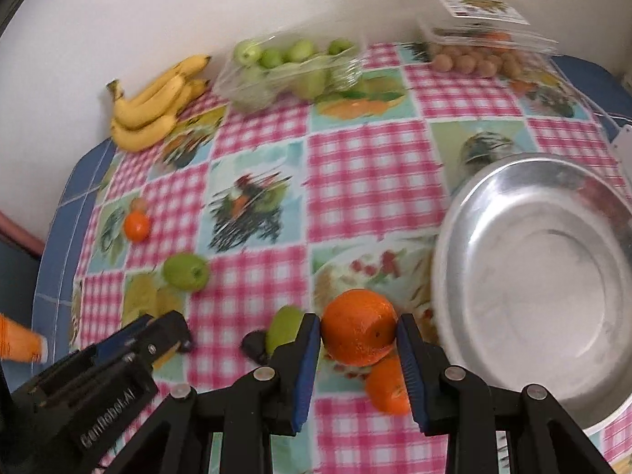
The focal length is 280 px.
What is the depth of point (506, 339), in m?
0.18
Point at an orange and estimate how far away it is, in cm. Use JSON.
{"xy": [360, 320], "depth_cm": 11.4}
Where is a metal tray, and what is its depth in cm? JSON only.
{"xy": [547, 289], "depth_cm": 18.6}
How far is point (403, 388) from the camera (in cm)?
15.1
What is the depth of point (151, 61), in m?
0.29
